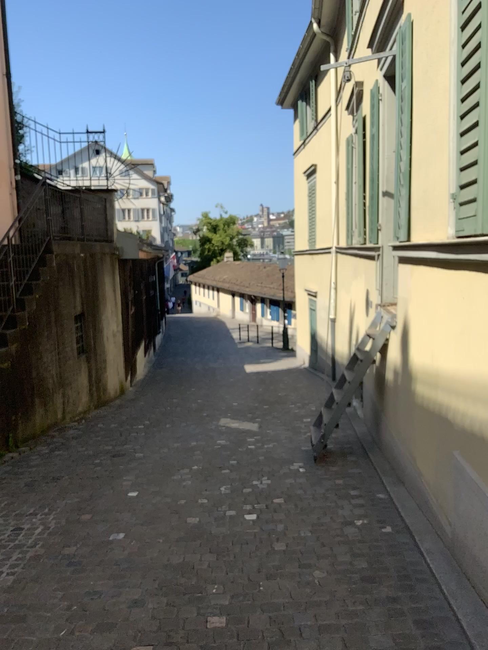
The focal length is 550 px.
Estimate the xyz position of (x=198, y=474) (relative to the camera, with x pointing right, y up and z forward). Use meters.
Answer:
(-0.42, -1.38, 4.97)

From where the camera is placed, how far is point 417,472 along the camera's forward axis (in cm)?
378

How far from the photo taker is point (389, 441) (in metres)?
4.74

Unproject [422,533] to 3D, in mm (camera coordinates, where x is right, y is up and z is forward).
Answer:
(1080, -1284, 3340)

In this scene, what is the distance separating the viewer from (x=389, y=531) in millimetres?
3506

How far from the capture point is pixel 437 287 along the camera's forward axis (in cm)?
328

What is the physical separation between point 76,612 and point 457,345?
237 cm

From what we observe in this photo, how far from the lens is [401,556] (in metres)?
3.15

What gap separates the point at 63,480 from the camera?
5.00 meters

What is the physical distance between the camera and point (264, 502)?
415 centimetres

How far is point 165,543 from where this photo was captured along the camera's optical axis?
349 cm

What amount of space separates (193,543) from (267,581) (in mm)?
694

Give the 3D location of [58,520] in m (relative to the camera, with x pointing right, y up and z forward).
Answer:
(-1.36, -1.44, 3.98)

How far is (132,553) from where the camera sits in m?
3.36

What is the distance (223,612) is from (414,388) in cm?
205
